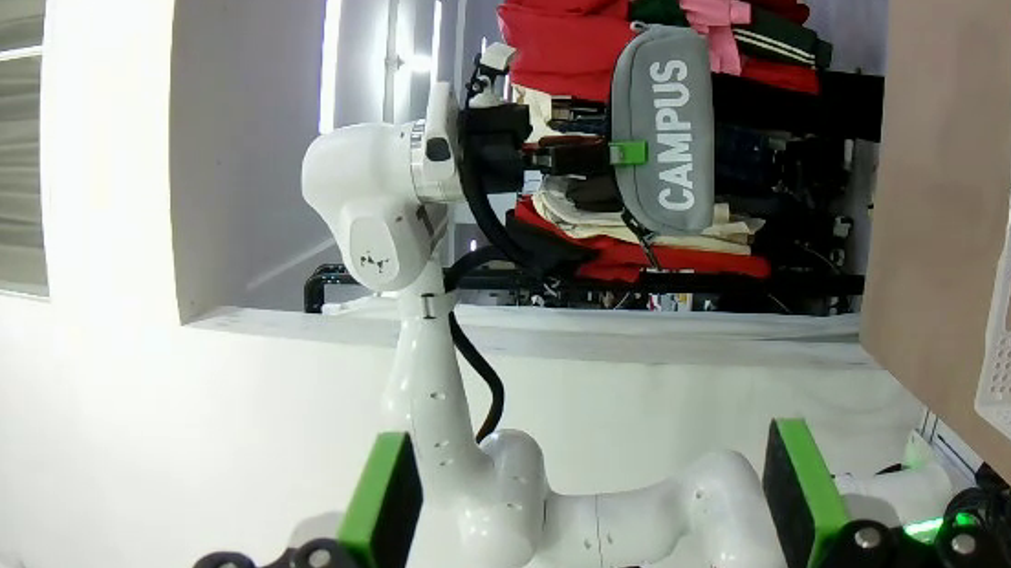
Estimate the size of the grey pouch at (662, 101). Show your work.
Physical size ≈ 20.4 cm
Opposite edges: (662, 26), (662, 233)
Apparent size = 233 - 26 = 207 px
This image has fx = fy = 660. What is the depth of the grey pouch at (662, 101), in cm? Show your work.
Depth = focal length × physical size / apparent size = 660 × 20.4 / 207 = 65.0 cm
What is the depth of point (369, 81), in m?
3.548
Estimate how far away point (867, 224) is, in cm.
276.9
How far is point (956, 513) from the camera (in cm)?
77.0
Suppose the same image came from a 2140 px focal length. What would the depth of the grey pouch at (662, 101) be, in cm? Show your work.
Depth = focal length × physical size / apparent size = 2140 × 20.4 / 207 = 210.9 cm
